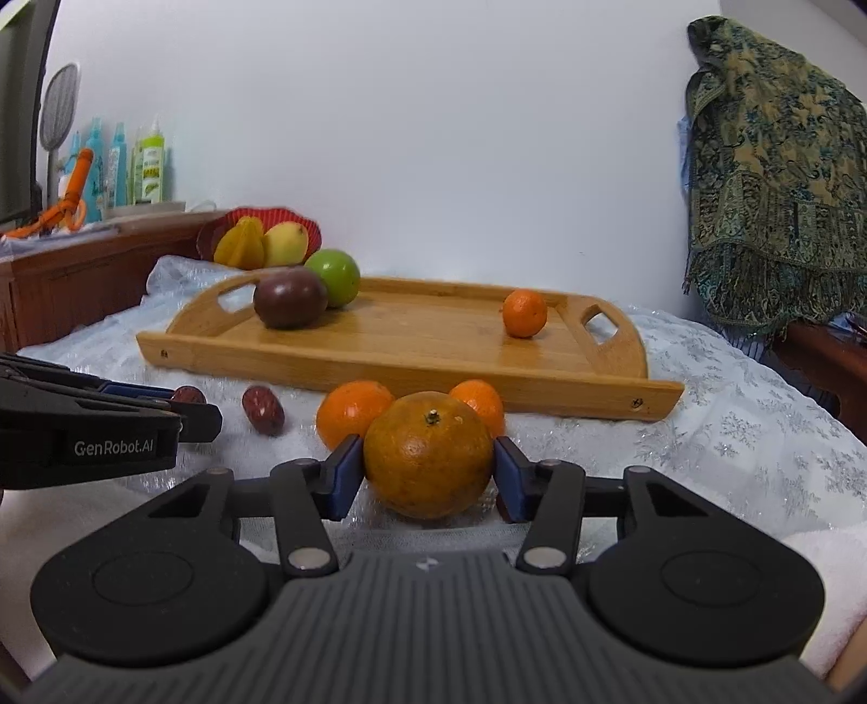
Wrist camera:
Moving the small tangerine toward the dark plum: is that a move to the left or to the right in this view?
Left
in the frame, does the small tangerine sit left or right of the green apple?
Right
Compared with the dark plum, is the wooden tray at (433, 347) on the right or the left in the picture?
Right
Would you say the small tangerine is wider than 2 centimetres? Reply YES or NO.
YES
